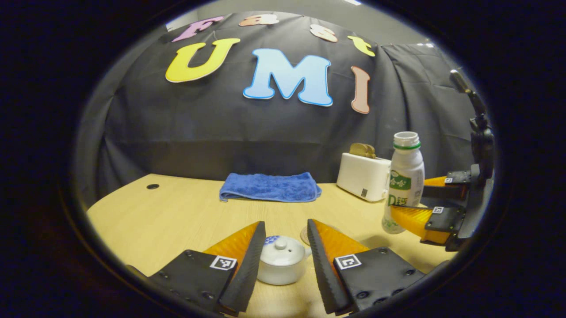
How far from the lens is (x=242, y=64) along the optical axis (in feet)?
1.500

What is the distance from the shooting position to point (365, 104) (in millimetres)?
598

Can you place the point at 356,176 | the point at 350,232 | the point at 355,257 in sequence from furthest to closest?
1. the point at 356,176
2. the point at 350,232
3. the point at 355,257

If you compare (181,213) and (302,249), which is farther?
(181,213)

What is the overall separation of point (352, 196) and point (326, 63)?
0.714m

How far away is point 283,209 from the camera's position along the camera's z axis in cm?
38.6

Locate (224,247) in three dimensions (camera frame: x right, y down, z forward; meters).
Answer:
(-0.046, 0.074, 0.084)

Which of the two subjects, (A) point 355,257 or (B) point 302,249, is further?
(B) point 302,249

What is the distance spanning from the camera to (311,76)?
20.34 inches

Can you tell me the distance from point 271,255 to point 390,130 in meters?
0.919

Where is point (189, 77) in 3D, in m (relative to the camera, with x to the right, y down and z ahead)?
(-0.401, -0.413, 0.388)

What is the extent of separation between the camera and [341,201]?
0.449m

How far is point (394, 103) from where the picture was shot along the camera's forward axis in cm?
64.4

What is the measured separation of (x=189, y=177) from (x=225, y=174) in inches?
6.96

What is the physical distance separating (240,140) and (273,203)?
0.295 metres

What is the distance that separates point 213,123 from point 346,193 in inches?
24.19

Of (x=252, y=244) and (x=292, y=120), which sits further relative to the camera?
(x=292, y=120)

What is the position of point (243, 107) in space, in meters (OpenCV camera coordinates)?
(-0.158, -0.251, 0.499)

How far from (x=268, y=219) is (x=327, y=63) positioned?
0.802 metres

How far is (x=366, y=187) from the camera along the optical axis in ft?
1.416

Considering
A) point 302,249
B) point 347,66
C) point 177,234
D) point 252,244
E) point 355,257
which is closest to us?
point 355,257

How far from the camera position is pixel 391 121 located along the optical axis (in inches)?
25.81

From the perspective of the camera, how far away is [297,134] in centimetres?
56.4
